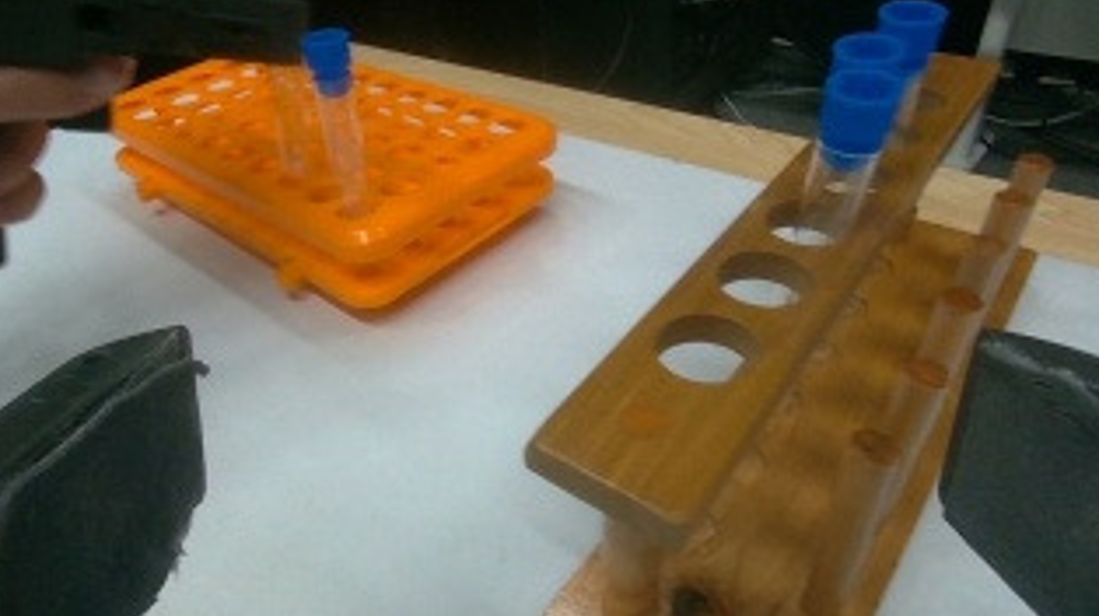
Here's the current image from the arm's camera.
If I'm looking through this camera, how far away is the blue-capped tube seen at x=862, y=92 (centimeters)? Approximately 17.8 cm
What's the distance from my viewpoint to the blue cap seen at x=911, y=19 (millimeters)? Approximately 209 mm
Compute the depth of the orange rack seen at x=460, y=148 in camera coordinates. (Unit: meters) Approximately 0.347 m
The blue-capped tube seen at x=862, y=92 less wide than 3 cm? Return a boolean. True
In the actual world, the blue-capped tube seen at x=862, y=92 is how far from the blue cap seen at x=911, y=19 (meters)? Approximately 0.052 m
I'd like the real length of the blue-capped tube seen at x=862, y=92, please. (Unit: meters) Approximately 0.042 m
